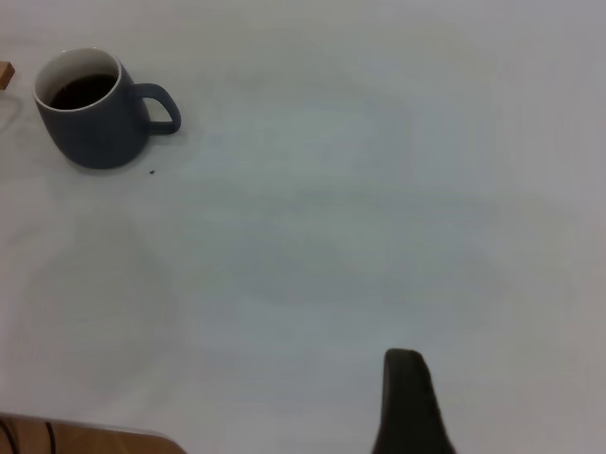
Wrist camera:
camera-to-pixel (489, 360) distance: 484 mm.
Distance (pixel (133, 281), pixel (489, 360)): 318 mm.
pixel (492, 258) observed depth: 531 mm.
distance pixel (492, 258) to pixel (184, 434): 310 mm.
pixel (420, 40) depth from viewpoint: 672 mm.
